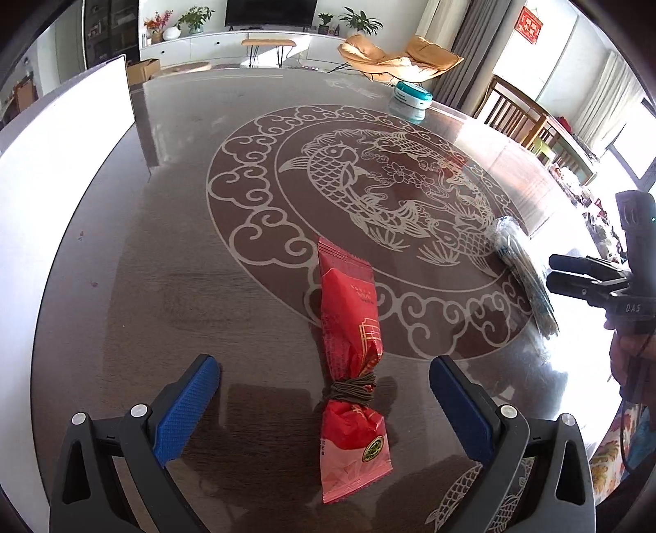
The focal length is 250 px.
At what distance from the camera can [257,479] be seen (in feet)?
0.330

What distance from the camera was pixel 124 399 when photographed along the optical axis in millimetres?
101

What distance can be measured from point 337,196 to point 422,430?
19.1cm

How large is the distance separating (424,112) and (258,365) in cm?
50.1

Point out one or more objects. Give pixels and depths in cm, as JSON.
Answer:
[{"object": "red packet", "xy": [353, 369], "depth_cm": 12.1}, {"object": "table", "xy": [123, 308], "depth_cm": 12.5}]

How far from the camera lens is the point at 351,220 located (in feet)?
0.647

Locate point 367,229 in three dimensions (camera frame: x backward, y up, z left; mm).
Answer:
(-196, 43, -34)

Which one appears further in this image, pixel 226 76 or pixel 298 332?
pixel 226 76

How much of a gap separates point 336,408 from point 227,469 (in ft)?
0.225

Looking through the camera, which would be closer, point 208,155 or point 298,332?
point 298,332

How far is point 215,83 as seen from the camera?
0.313 metres

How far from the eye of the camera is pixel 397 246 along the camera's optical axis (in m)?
0.195

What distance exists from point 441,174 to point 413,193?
8.2 centimetres

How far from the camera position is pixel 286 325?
0.145 m

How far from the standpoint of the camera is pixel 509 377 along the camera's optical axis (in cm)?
15.9

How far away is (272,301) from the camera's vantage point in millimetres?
150

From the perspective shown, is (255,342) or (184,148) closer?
(255,342)

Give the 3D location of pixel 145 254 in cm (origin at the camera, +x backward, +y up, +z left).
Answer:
(-14.6, 2.1, 12.5)
